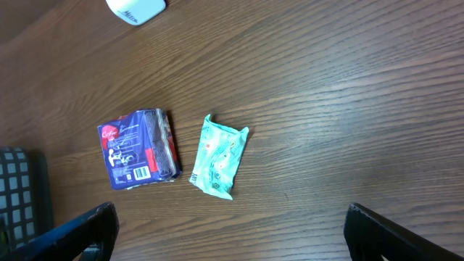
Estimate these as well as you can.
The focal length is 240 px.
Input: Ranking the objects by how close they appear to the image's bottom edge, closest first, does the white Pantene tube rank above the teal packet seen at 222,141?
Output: no
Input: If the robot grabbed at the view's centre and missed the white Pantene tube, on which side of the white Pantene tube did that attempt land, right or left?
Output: right
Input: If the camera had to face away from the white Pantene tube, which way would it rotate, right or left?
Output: right
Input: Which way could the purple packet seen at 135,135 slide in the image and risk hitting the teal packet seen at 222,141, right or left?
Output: right
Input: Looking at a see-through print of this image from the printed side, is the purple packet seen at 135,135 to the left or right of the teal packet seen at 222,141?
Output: left
